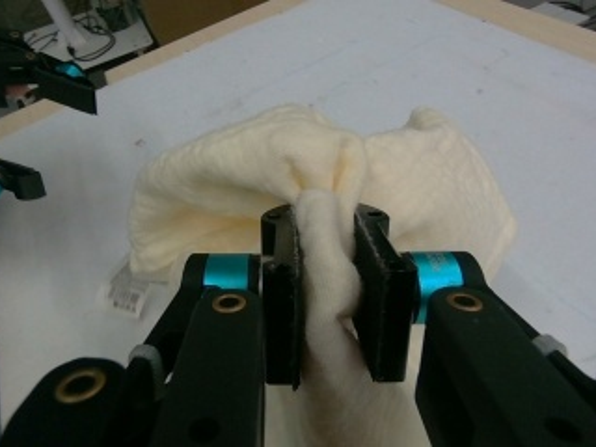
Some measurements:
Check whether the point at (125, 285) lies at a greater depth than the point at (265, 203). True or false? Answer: True.
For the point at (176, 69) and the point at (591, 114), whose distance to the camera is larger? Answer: The point at (176, 69).
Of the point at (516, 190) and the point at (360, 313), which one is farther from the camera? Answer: The point at (516, 190).
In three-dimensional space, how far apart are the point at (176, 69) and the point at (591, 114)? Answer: 0.394 m.
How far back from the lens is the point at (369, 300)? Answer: 0.084 m.
